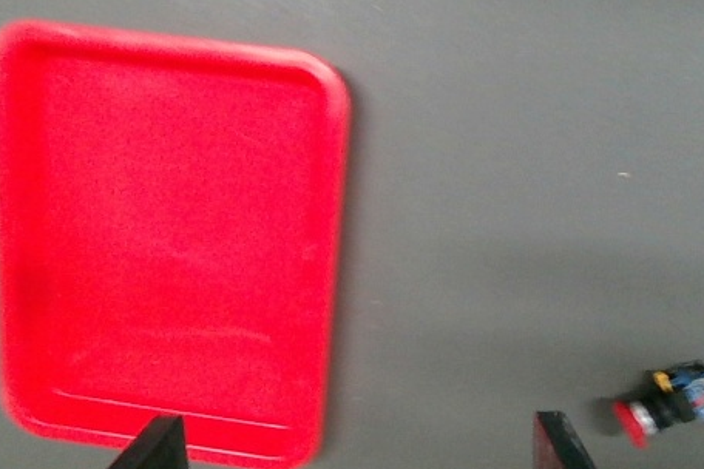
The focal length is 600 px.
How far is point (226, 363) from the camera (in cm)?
49.6
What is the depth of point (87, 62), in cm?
45.3
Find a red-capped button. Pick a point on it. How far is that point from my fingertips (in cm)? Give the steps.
Where the fingertips would meet: pixel (362, 453), depth: about 16.4 cm
Red-capped button: pixel (675, 398), depth: about 45.3 cm
Forward = object depth - fingertip depth = 45.3 - 16.4 = 28.9 cm
Right of the fingertips: about 22.0 cm
Down from the fingertips: about 6.8 cm
Total distance = sqrt(forward^2 + right^2 + down^2) = sqrt(28.9^2 + 22.0^2 + 6.8^2) = 37.0 cm
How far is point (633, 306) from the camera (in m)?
0.46
